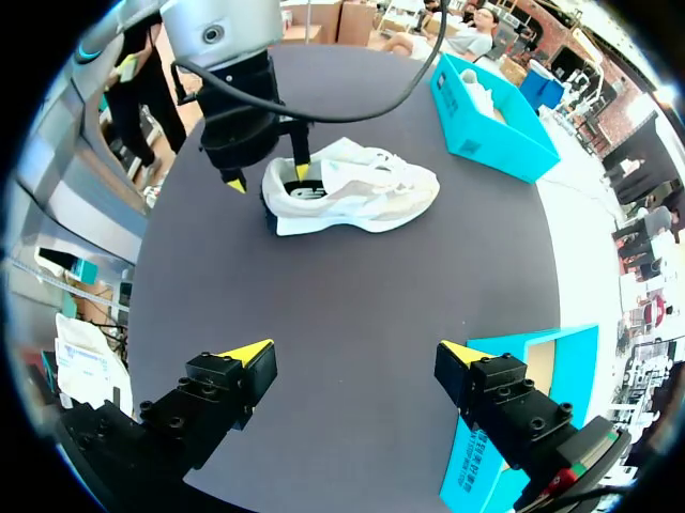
How far does point (x=398, y=87) lie from the point of view of this shot? Answer in centimetres. Tell me briefly. -> Depth: 51.1 centimetres.
Taking 60 centimetres as the threshold, is point (x=236, y=319) beyond it from the camera? -> no
Farther one, point (x=346, y=343) or point (x=537, y=210)? Answer in a sentence. -> Point (x=537, y=210) is farther.
distance camera point (x=529, y=181)
Answer in centimetres. Tell me briefly. -> Around 47.3 centimetres.
For point (x=536, y=242) and point (x=425, y=286), which is farther from the camera? Answer in a sentence. -> The farther one is point (x=536, y=242).
How far would I have to move to get from point (x=536, y=242) to point (x=236, y=319) in a straight line? Answer in centimetres. Answer in a sentence. -> My estimate is 66.3 centimetres.
